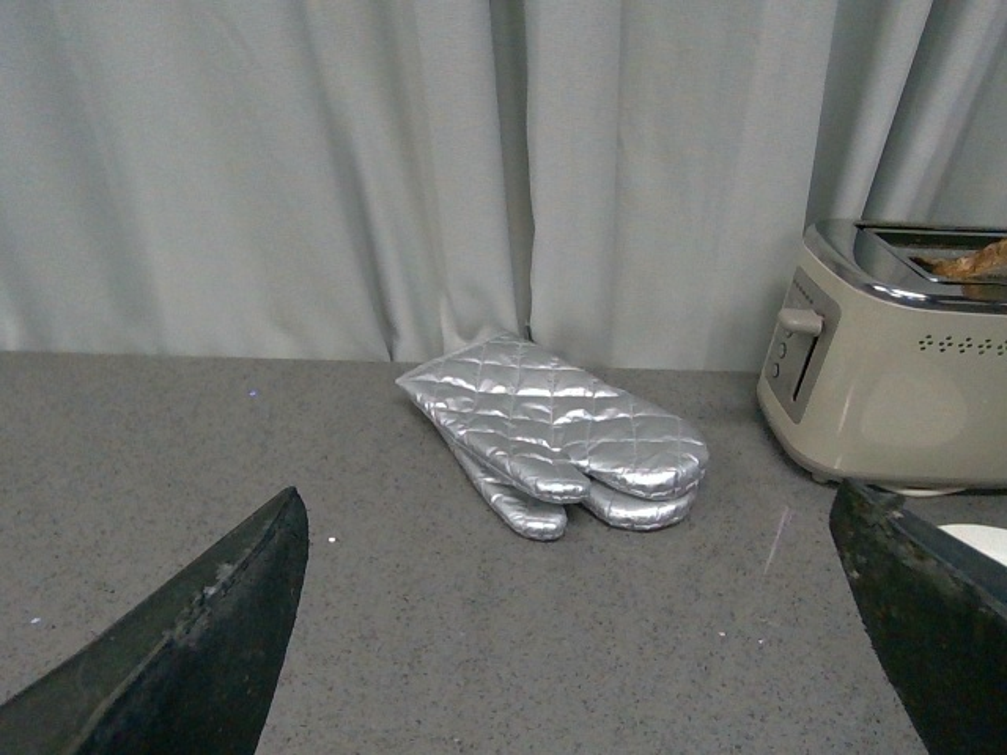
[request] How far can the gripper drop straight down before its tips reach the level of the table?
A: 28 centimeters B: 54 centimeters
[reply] A
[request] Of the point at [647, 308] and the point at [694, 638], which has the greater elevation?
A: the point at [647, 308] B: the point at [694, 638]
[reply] A
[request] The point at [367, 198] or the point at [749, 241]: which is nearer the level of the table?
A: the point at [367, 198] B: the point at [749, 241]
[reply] B
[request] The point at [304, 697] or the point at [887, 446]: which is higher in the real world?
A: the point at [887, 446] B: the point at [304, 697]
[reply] A
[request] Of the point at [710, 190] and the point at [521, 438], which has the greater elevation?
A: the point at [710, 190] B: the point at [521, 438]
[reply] A
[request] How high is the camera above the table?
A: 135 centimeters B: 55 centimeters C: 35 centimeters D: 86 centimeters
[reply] C
